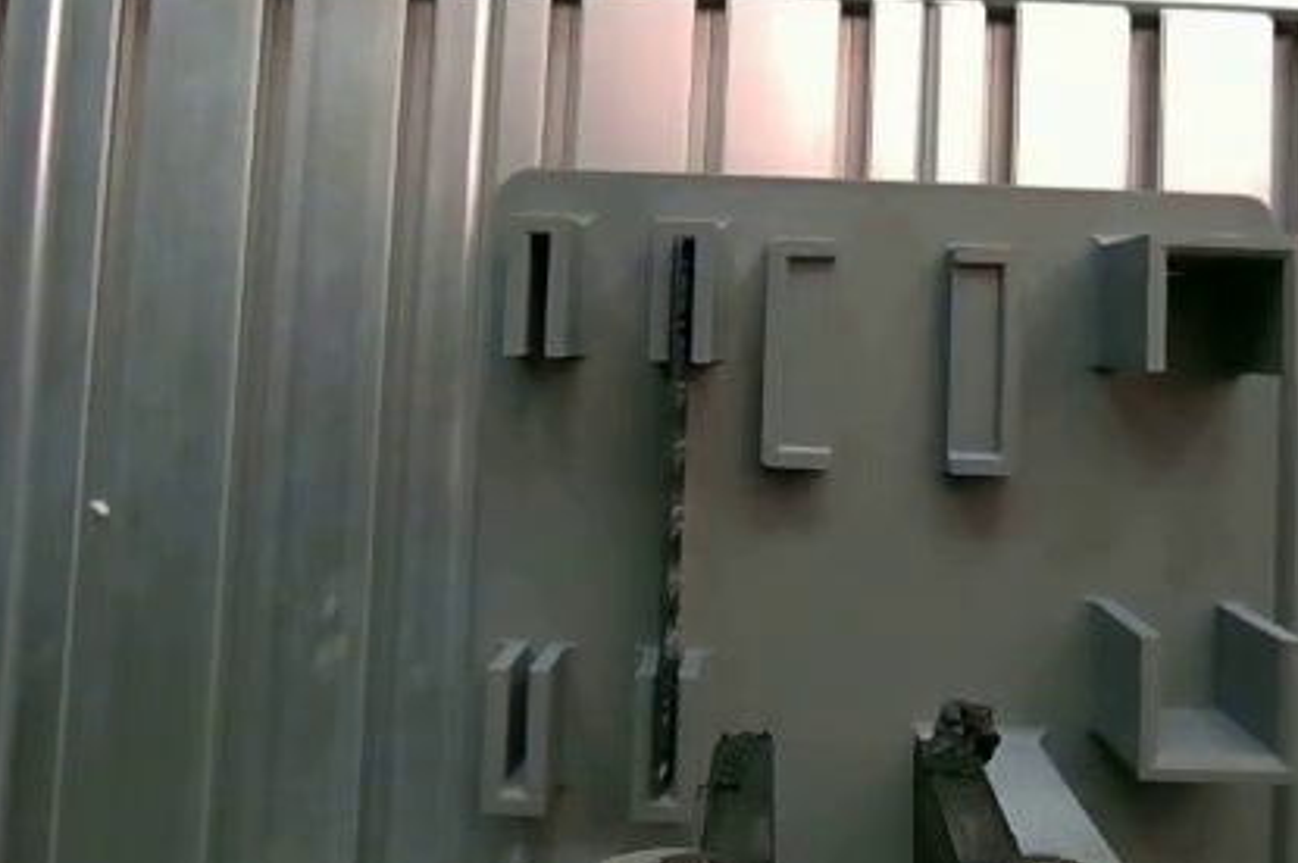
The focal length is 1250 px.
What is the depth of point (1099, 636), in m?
0.32
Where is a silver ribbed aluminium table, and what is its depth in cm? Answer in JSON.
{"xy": [170, 423], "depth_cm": 33.0}
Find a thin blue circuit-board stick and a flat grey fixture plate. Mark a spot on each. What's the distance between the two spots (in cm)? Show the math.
Thin blue circuit-board stick: at (674, 548), depth ≈ 31.6 cm
Flat grey fixture plate: at (1008, 583), depth ≈ 32.2 cm
Offset across the image ≈ 8.7 cm
Depth offset = 32.2 - 31.6 = 0.6 cm
Total distance = sqrt(offset across the image^2 + depth offset^2) = sqrt(8.7^2 + 0.6^2) = 8.7 cm
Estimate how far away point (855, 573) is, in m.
0.32
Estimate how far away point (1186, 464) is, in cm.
32.4
